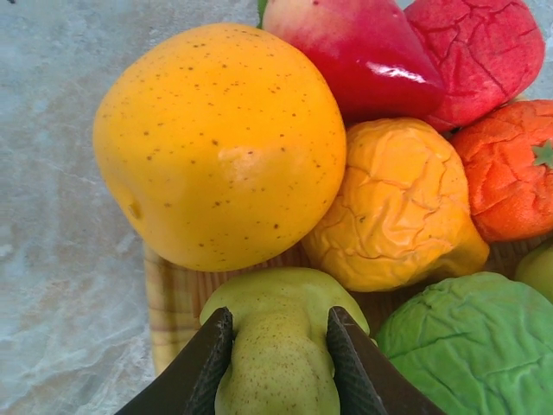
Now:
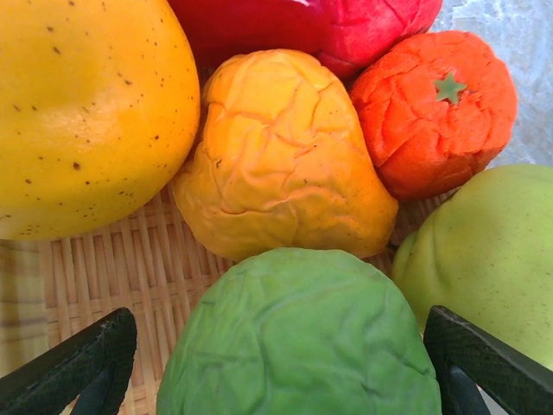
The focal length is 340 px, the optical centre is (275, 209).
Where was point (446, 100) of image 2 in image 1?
[543, 165]
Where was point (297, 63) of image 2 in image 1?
[425, 138]
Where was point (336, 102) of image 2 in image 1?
[456, 171]
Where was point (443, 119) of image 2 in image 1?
[541, 182]
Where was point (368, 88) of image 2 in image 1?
[471, 150]
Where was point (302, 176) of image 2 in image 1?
[428, 232]
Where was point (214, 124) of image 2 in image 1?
[358, 187]
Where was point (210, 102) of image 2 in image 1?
[351, 166]
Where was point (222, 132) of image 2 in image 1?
[366, 194]
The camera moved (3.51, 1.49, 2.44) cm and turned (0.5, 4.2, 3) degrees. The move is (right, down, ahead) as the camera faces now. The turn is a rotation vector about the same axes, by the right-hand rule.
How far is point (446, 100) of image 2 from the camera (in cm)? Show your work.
In image 1: (543, 165)
Lens distortion: small
With the camera's turn undone = (543, 165) rotated by (-0.5, -4.2, -3) degrees = (502, 158)
Parallax in y = 158 - 100 = 58 px
Pixels from centre = 158 - 209 = -51 px
Depth = (focal length × move down - pixels from centre × move ahead) / parallax = (340 × 1.49 - (-51) × 2.44) / 58 = (506.6 - (-124.44)) / 58 = 631.04 / 58 = 10.9 cm
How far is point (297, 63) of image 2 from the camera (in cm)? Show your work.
In image 1: (425, 138)
Lens distortion: small
With the camera's turn undone = (425, 138) rotated by (-0.5, -4.2, -3) degrees = (392, 136)
Parallax in x = 392 - 297 = 95 px
Pixels from centre = 392 - 275 = 117 px
Depth = (focal length × move right - pixels from centre × move ahead) / parallax = (340 × 3.51 - 117 × 2.44) / 95 = (1193.4 - 285.48) / 95 = 907.92 / 95 = 9.6 cm
